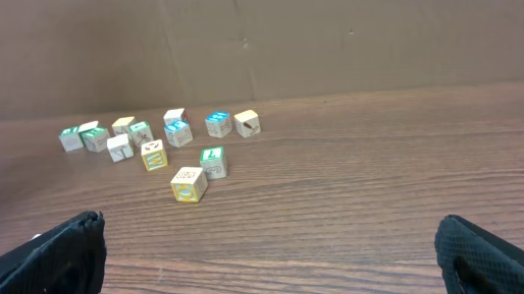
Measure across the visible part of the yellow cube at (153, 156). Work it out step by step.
Real size ≈ 4.0 cm
Endpoints: (149, 141), (157, 166)
Size in pixels = √((157 − 149)² + (166 − 141)²) = 26 px
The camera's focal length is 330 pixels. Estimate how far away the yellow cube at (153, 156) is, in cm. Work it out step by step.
Distance from the camera = focal length × real size ÷ size in pixels = 330 × 4.0 ÷ 26 = 50.8 cm
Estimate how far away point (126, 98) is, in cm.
70.9
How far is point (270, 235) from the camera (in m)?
0.34
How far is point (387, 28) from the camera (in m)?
0.56
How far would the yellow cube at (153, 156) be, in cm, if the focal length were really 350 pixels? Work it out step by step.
Distance from the camera = focal length × real size ÷ size in pixels = 350 × 4.0 ÷ 26 = 53.8 cm
